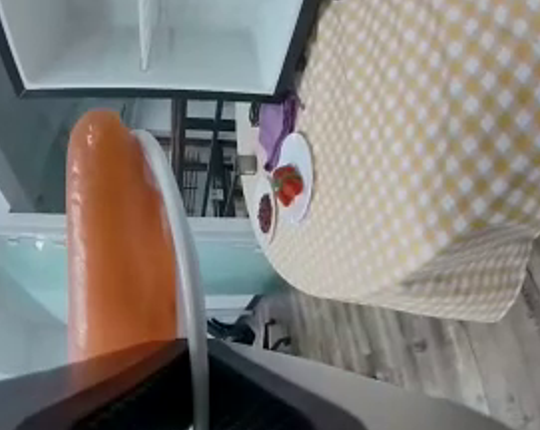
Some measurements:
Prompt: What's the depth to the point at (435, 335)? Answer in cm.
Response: about 106.1 cm

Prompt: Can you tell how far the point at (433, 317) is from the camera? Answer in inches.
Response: about 42.6 in

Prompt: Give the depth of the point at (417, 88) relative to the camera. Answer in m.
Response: about 0.244 m

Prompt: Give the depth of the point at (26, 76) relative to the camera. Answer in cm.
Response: about 32.3 cm

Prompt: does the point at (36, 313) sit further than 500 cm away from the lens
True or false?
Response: false

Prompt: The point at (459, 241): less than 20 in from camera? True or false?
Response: true

